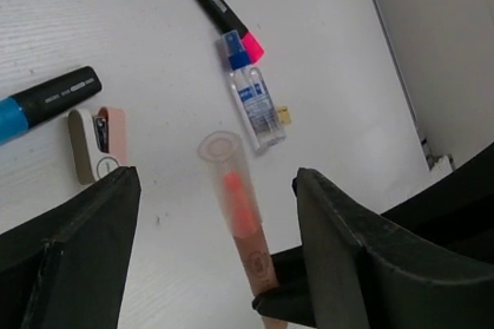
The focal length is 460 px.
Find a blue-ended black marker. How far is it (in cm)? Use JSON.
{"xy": [33, 106], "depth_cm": 33.3}
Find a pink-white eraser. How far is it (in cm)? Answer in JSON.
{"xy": [98, 145], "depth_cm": 35.5}
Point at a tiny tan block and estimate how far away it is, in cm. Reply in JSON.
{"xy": [285, 117], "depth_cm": 54.6}
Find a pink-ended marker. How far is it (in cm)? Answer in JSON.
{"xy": [229, 21], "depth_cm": 50.2}
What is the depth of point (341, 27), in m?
0.697
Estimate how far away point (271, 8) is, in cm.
58.6
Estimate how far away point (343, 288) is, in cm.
8.7
